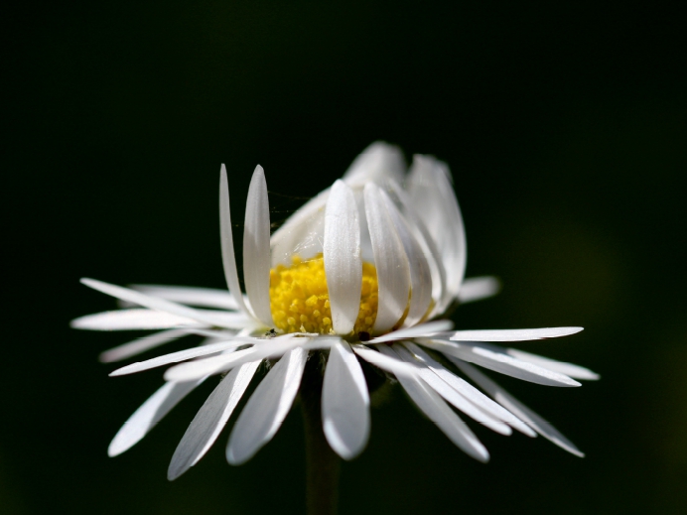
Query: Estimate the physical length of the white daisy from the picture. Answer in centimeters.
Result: Approximately 2.2cm.
